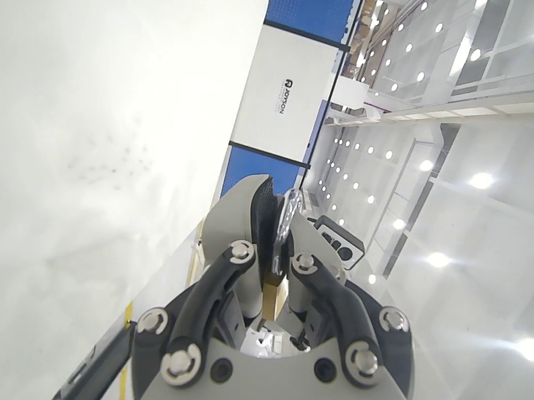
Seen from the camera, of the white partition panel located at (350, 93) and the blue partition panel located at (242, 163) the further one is the white partition panel.
